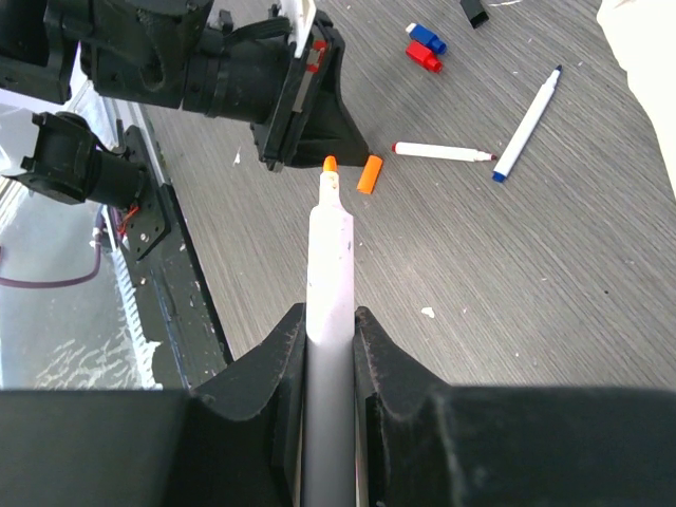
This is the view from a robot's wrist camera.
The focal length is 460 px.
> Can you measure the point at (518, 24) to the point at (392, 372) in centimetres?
33.6
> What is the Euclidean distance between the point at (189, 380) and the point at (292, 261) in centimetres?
17.0
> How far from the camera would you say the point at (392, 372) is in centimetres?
8.8
